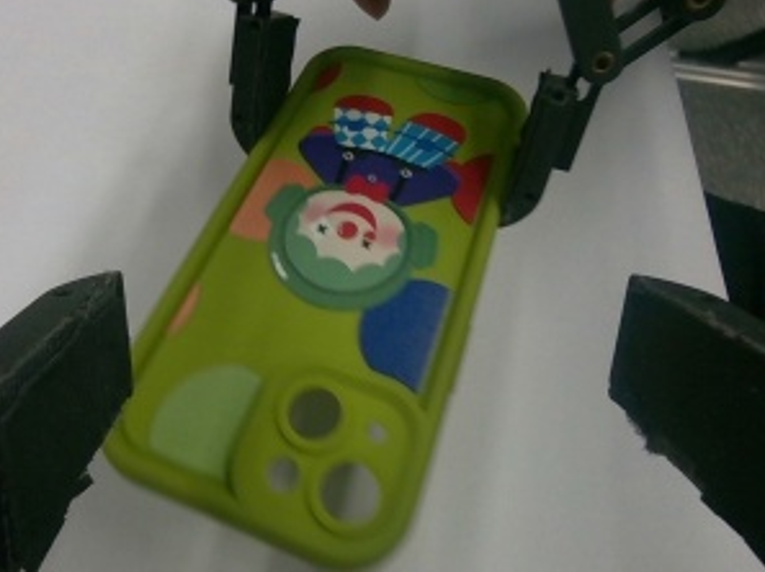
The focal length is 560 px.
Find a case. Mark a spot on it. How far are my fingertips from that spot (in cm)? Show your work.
Where the fingertips would meet: pixel (372, 294), depth ≈ 11.2 cm
Case: pixel (330, 302), depth ≈ 13.1 cm
Forward = object depth − fingertip depth = 13.1 − 11.2 = 1.9 cm
Right of the fingertips ≈ -0.8 cm
Down from the fingertips ≈ 0.3 cm
Distance = √(forward² + right² + down²) = √(1.9² + (-0.8)² + 0.3²) = 2.1 cm
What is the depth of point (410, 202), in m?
0.144
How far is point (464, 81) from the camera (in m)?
0.159
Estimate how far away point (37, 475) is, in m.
0.064
